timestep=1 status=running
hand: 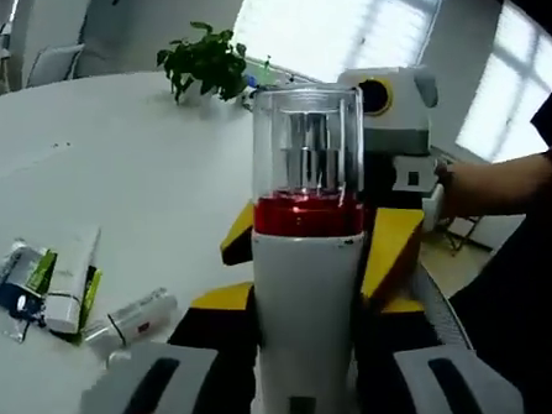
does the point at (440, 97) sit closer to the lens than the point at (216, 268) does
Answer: no
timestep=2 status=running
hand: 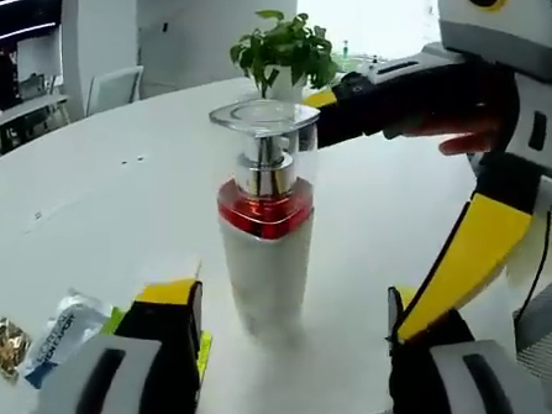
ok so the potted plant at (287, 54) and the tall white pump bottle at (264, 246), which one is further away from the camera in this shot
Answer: the potted plant
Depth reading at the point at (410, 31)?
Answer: 63.5 inches
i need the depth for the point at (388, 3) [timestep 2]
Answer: 61.3 inches
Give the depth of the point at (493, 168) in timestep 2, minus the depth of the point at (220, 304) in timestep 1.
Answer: -1.1 inches
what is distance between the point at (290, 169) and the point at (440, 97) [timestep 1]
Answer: 101.9 inches
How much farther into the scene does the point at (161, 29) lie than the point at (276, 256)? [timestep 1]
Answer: 81.0 inches
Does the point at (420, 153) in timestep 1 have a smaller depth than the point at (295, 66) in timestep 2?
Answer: yes
